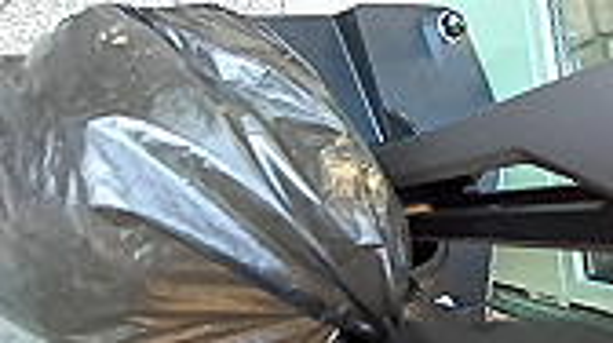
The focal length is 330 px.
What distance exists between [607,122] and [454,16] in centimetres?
53.0

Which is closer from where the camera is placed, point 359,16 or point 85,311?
point 85,311

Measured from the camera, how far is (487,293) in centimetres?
51.2

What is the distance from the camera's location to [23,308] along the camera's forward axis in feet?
0.51

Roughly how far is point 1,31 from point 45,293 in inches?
26.95

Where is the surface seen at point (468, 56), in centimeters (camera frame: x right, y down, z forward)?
(29.3, -20.8, 59.6)

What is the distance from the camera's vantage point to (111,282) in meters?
0.13

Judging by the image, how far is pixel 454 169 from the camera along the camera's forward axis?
17.0 centimetres

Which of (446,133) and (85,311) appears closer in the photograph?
(85,311)

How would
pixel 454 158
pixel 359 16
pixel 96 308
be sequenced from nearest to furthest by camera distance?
pixel 96 308, pixel 454 158, pixel 359 16

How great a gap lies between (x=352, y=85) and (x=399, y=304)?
1.525 feet

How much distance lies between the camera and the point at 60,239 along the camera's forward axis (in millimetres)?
134

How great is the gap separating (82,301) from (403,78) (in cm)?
51.9

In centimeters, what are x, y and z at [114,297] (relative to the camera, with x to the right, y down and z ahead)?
(-7.9, 5.2, 13.6)

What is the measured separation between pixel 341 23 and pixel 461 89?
0.24 m

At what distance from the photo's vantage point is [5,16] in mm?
594

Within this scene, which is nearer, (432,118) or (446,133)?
(446,133)

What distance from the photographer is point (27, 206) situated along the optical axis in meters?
0.14

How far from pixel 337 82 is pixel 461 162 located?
400mm

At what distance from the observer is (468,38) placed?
23.75 inches

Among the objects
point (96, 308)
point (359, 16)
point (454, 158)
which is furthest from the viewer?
point (359, 16)

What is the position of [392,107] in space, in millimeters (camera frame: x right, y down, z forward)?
(136, -102, 525)

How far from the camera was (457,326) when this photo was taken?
10.5cm
